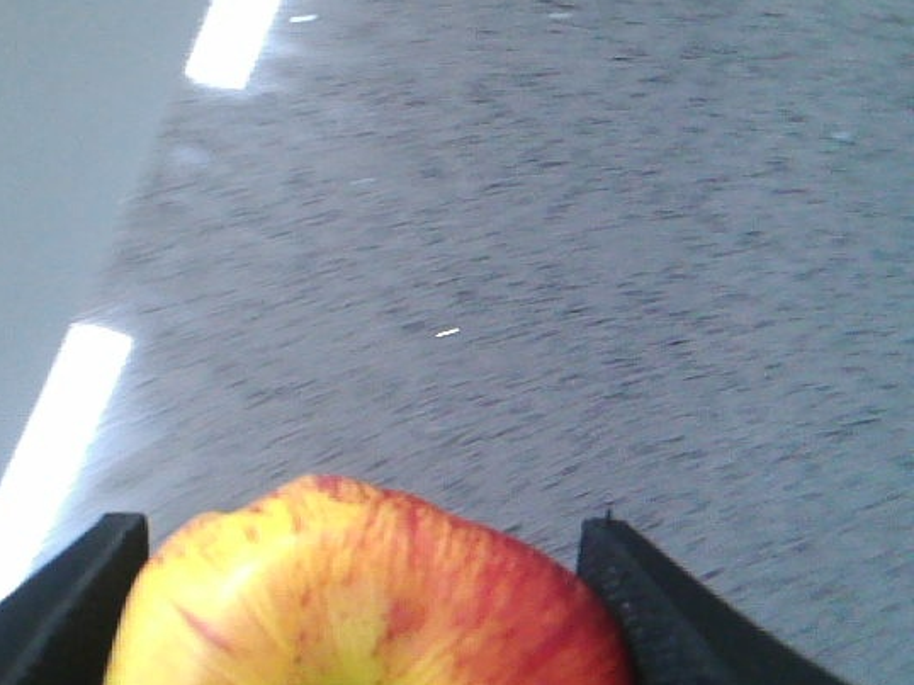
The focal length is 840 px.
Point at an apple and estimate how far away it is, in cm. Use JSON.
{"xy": [333, 641], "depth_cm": 8.6}
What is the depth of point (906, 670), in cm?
23.1
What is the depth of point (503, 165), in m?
0.30
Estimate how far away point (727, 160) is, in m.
0.30
